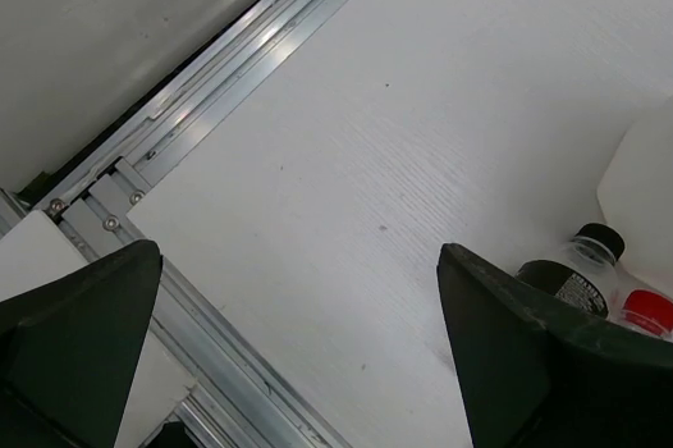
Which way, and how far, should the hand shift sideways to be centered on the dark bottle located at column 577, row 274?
About 17.6 centimeters right.
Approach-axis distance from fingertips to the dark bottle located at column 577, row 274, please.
The dark bottle located at column 577, row 274: 8.6 centimeters.
